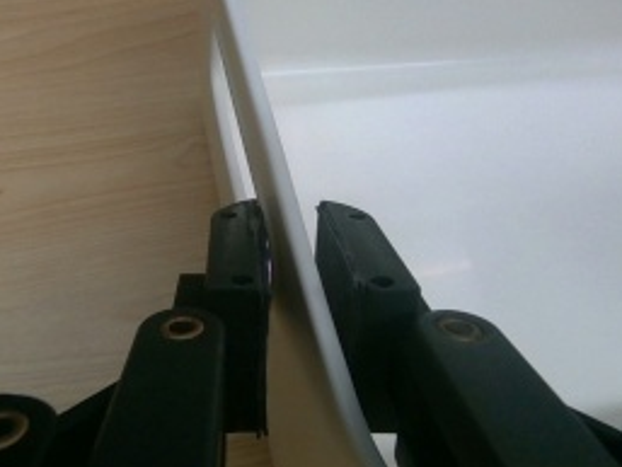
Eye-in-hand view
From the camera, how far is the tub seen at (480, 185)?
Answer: 21.4 centimeters
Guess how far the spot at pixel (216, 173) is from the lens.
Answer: 18.0 centimeters
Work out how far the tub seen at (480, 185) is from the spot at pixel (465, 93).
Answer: 4.7 centimeters
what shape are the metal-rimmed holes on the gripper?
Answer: round, like little rings
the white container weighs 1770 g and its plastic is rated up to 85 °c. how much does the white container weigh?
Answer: the white container weighs 1770 g.
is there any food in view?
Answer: no, none in view
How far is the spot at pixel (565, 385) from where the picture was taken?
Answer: 18.0 centimeters
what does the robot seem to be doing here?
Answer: it seems to be gripping, or about to grip, the rim of a white container.
